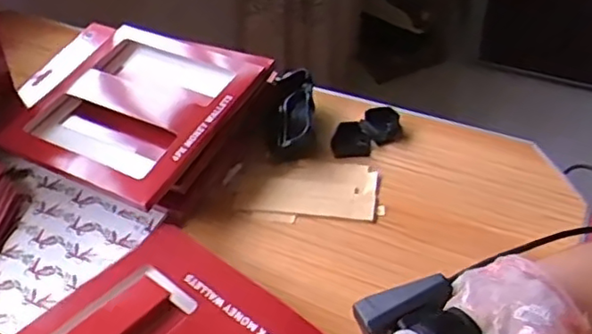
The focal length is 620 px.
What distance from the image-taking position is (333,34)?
187.5 cm

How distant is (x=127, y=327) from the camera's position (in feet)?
1.477

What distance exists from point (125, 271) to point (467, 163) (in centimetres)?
33.5

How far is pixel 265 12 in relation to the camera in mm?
1664

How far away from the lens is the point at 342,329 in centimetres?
49.3

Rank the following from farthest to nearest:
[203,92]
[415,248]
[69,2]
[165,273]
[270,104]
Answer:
[69,2] → [270,104] → [203,92] → [415,248] → [165,273]

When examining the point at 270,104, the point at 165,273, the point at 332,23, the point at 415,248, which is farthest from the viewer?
the point at 332,23

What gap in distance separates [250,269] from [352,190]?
0.126 meters

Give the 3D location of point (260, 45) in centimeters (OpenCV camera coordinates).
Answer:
(-10.1, -34.8, 178.3)

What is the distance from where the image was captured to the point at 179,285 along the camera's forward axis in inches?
19.01

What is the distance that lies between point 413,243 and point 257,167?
17.6 centimetres

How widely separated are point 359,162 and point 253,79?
0.435 feet

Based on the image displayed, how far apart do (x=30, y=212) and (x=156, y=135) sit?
135 mm

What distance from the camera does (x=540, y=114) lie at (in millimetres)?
1936

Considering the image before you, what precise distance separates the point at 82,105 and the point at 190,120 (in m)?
0.119

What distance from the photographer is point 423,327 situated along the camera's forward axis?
1.302ft

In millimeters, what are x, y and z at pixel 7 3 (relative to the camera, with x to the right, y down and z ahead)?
(-479, -272, 1035)

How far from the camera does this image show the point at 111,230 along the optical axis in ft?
1.830

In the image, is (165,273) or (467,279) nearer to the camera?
(467,279)

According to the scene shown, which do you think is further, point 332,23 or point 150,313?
point 332,23

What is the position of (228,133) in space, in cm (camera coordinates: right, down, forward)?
(-6.4, -3.2, 59.7)

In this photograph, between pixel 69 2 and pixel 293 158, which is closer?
pixel 293 158

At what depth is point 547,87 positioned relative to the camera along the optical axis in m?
1.899
